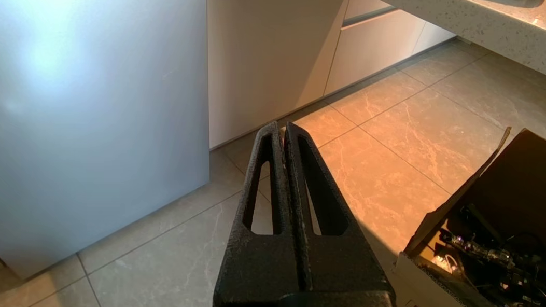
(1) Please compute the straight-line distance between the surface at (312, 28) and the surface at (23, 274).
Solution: Looks like 114.5 centimeters.
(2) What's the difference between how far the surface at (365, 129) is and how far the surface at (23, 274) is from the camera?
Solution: Around 62.2 centimeters, I think.
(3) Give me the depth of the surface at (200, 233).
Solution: It's about 106.6 centimeters away.
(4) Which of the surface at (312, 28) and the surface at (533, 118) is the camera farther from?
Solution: The surface at (533, 118) is more distant.
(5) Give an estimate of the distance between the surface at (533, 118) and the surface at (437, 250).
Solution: approx 105.3 centimeters
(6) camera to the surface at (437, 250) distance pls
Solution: About 110.7 centimeters.
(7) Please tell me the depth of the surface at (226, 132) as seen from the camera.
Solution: Maybe 119.2 centimeters.
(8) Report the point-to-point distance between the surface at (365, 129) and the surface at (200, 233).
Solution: Looks like 84.8 centimeters.
